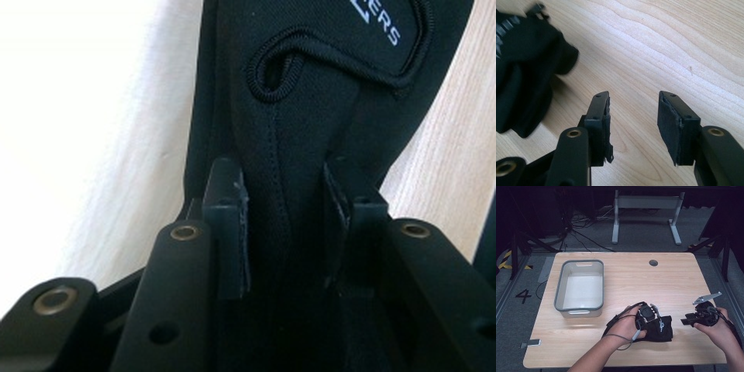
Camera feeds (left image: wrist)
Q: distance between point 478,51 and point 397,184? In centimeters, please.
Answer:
8.3
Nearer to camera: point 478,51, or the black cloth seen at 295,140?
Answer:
black cloth seen at 295,140
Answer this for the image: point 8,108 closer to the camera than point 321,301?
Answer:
No
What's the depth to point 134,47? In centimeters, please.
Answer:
15.4
